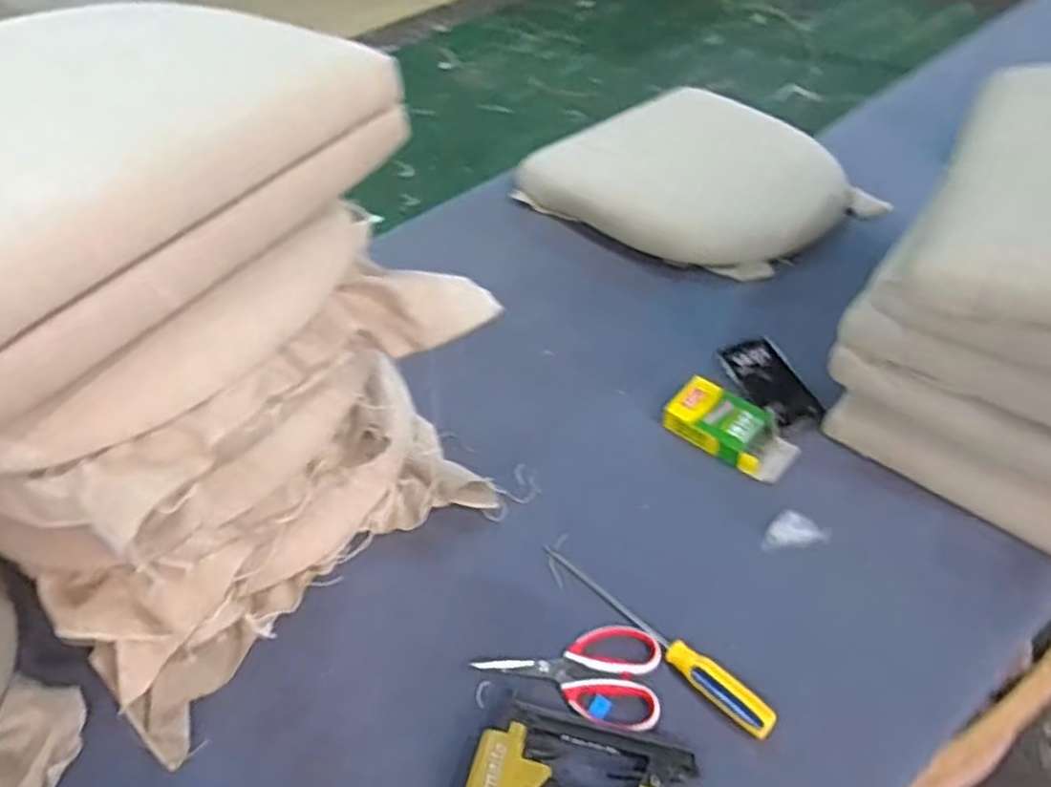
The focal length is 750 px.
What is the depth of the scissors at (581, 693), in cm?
76.9
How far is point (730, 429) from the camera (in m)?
0.93
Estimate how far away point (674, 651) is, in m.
0.77
